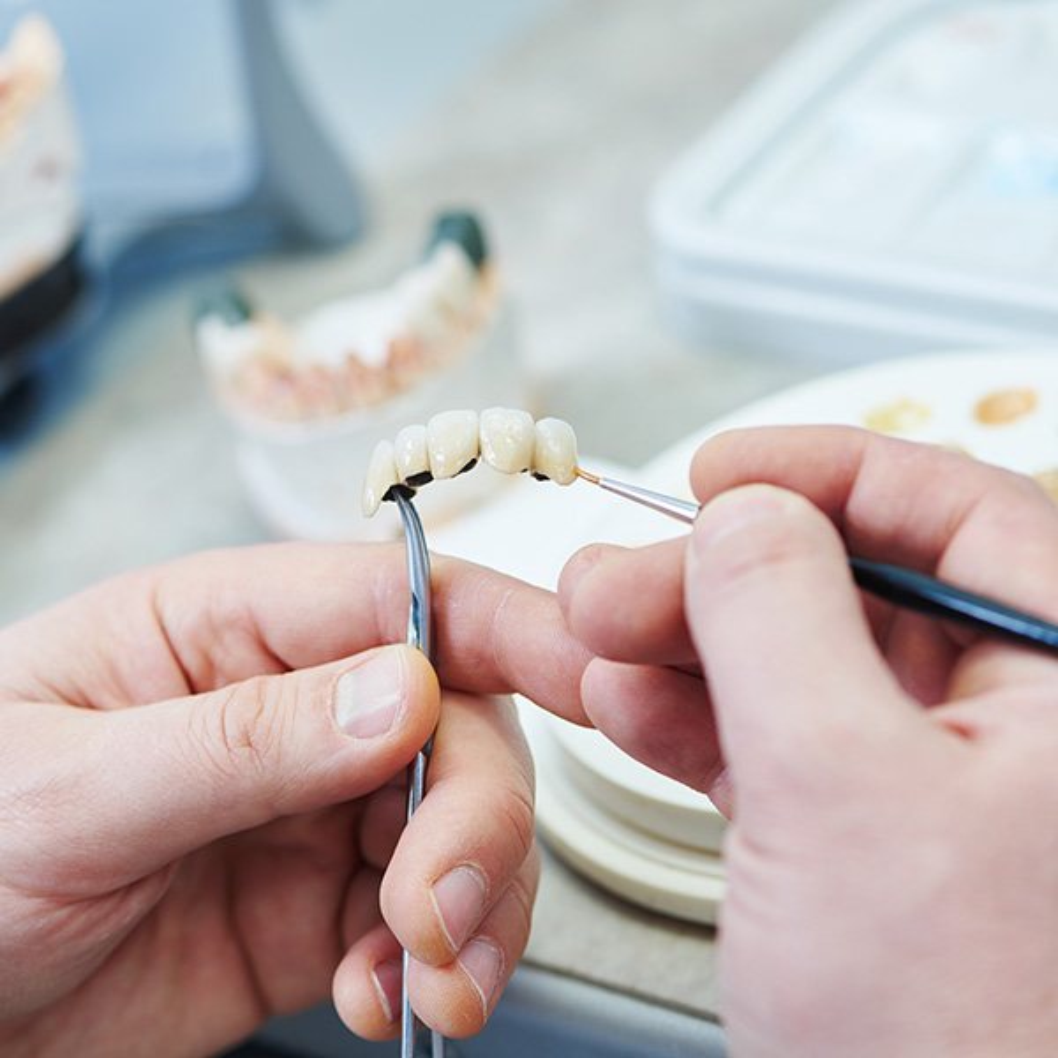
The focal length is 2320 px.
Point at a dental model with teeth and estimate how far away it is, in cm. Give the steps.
Position in the image: (468, 448)
Edges: (367, 468), (575, 436)
Span in pixels = √((575 − 367)² + (468 − 436)²) = 210 px
True span ≈ 3.4 cm
Depth = focal length × true span ÷ span in pixels = 2320 × 3.4 ÷ 210 = 37.6 cm
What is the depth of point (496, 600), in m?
0.396
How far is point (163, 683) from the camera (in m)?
0.424
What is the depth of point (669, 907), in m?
0.423
